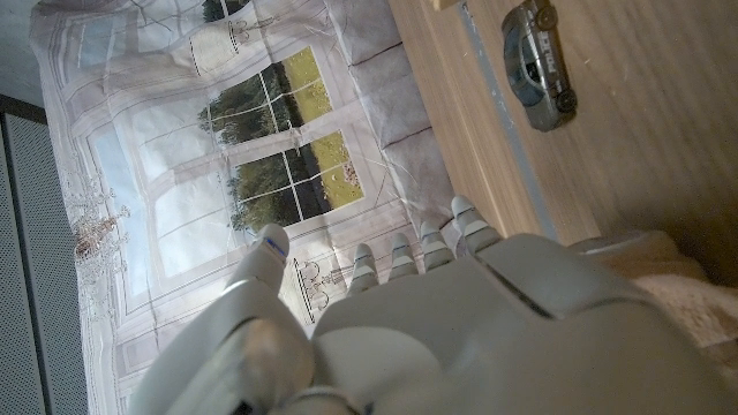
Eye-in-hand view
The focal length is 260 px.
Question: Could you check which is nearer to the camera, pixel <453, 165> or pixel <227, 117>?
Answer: pixel <453, 165>

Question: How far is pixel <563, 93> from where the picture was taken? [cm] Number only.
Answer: 15.2

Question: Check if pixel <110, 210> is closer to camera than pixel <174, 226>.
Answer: Nope.

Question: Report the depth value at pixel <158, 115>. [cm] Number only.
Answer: 55.5

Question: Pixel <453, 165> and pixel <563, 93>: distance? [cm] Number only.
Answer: 29.6

